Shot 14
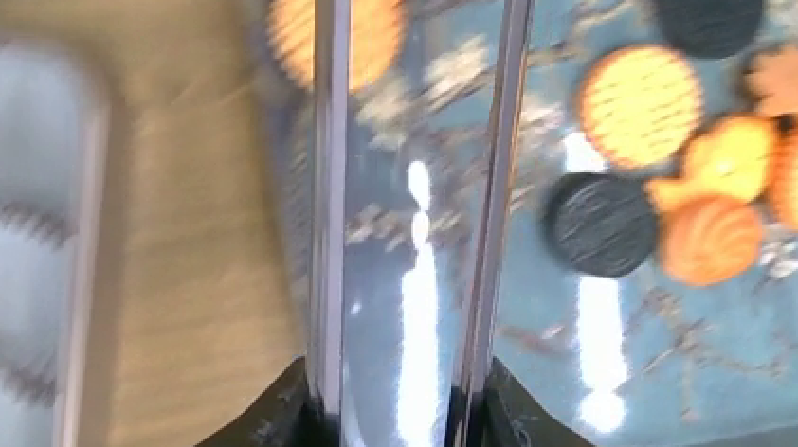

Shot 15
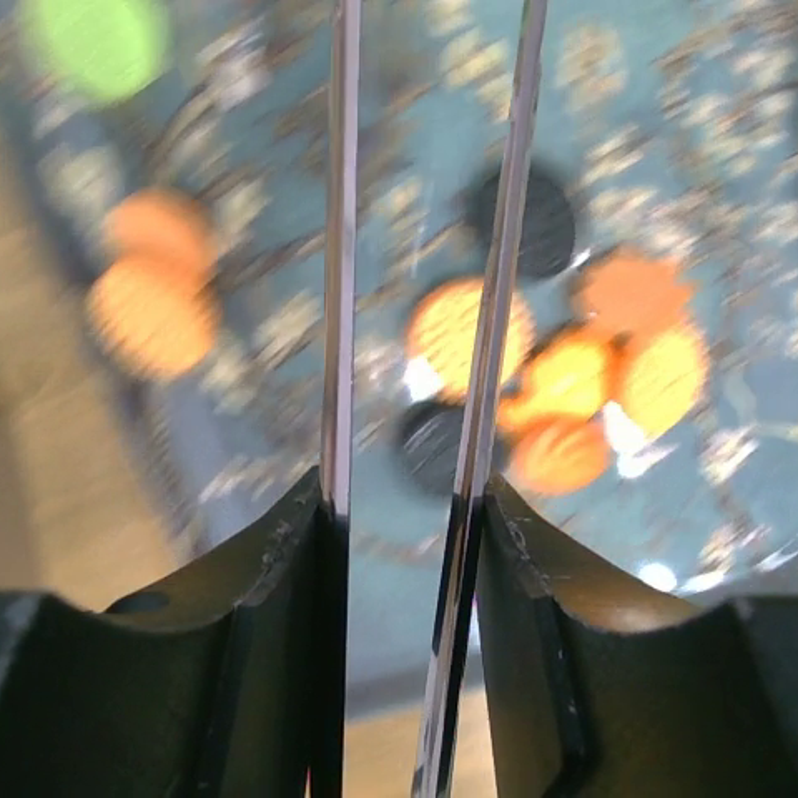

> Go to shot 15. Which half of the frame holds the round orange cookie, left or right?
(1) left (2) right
1
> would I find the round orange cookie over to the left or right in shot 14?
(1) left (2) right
2
